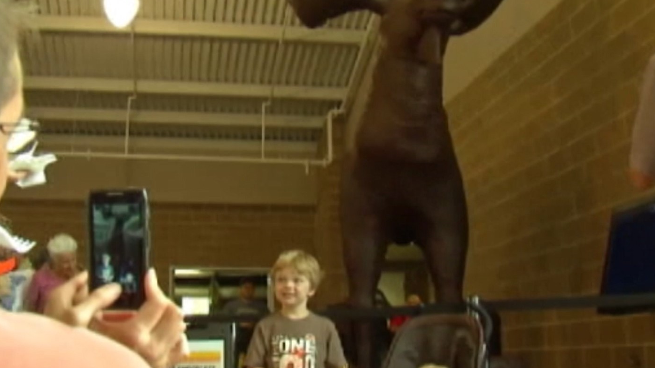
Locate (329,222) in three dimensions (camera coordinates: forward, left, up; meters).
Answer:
(9.64, -0.02, -0.37)

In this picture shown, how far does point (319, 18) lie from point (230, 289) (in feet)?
19.4

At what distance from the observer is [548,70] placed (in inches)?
214

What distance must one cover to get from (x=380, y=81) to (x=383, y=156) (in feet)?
1.20

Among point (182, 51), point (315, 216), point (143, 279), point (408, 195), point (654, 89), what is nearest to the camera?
point (143, 279)

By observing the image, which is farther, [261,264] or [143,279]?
[261,264]

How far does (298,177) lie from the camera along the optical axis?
1094 cm

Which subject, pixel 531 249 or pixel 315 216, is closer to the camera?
pixel 531 249

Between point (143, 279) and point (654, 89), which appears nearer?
point (143, 279)

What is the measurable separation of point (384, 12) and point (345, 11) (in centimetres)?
31

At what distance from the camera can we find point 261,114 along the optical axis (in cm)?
1031

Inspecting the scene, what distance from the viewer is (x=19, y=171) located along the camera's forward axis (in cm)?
104

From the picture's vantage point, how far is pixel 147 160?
35.2ft

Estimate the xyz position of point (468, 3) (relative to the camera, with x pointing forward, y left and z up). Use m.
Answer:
(4.73, -0.65, 0.84)

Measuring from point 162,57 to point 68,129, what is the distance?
1.87 meters

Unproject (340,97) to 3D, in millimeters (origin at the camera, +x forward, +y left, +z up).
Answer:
(9922, -130, 850)

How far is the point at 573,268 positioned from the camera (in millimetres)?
5128

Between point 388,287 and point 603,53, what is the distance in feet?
16.7

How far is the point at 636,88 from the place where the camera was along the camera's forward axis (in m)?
4.49

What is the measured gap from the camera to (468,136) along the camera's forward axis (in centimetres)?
685

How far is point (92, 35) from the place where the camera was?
29.4 feet

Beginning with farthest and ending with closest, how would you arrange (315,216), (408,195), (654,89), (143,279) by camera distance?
(315,216)
(408,195)
(654,89)
(143,279)

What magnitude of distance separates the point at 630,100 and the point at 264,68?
17.8 feet
